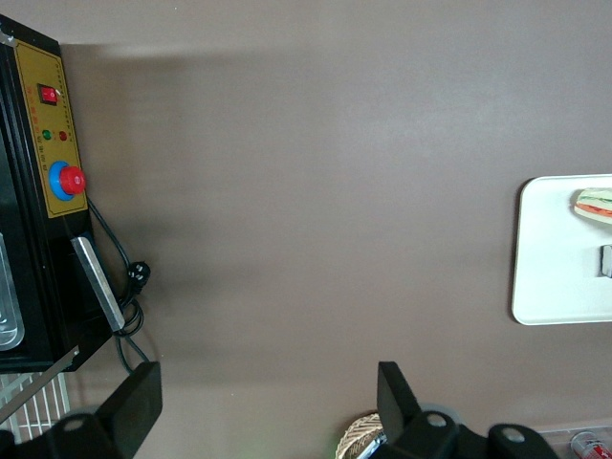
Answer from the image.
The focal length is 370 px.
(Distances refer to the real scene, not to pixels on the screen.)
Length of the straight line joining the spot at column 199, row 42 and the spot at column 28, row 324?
45.3 cm

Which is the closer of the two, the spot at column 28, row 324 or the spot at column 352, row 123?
the spot at column 28, row 324

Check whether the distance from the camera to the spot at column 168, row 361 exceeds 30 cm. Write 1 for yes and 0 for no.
1

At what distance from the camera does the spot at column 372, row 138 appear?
58.1 cm

